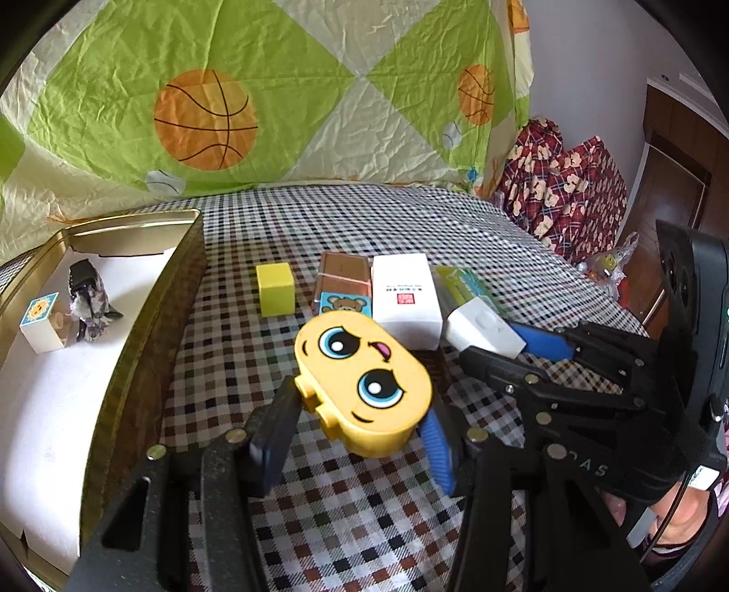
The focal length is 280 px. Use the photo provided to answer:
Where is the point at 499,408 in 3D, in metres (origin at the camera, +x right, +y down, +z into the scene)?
(0.097, 0.065, 0.162)

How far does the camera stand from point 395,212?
1.353ft

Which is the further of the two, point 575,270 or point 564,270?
point 575,270

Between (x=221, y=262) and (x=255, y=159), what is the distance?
217mm

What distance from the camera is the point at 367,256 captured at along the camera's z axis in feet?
0.956

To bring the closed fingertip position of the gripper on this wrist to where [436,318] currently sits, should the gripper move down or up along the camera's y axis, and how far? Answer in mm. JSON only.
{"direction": "up", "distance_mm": 31}

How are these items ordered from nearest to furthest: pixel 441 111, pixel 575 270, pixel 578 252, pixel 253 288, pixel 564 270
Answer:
pixel 253 288, pixel 564 270, pixel 575 270, pixel 441 111, pixel 578 252

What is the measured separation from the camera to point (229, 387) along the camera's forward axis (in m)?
0.145

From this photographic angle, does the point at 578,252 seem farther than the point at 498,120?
Yes

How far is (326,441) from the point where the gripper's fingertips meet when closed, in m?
0.036

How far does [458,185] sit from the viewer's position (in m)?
0.590

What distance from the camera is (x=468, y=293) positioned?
0.713ft

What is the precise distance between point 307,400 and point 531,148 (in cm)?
90.4

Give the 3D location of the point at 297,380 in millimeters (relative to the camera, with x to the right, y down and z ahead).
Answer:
(-23, 27, 106)

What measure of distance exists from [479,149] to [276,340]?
64.4cm

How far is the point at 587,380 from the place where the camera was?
190 mm

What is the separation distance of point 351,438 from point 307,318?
0.123 meters

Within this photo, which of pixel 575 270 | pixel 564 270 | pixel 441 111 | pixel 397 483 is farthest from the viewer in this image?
pixel 441 111

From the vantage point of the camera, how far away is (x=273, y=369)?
16.3cm

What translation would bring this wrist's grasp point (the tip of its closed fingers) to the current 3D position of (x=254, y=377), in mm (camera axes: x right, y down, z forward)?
(-60, 5, 25)

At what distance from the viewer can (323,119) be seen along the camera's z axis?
1.195 feet

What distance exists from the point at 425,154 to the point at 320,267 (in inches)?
17.22

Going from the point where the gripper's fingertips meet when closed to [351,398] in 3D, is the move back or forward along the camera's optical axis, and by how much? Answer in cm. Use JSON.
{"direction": "back", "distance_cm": 3.6}

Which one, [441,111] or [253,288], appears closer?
[253,288]

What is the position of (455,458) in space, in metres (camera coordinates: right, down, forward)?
(0.029, 0.043, 0.069)

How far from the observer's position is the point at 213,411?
13.1 centimetres

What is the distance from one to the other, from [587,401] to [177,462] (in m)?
0.160
